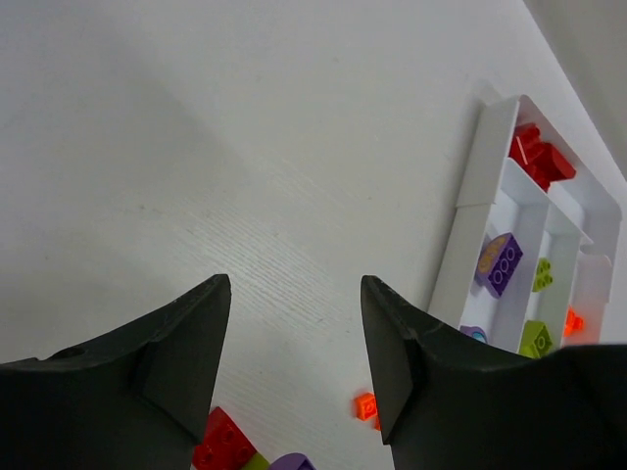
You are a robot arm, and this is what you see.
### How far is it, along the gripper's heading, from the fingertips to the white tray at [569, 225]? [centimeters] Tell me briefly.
To be level with the white tray at [569, 225], the gripper must still advance 20.8 centimeters.

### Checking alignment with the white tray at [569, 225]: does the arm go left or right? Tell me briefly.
The lateral correction needed for the white tray at [569, 225] is to the right.

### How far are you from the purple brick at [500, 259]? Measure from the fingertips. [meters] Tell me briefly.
From the fingertips, the distance to the purple brick at [500, 259] comes to 0.299 meters.

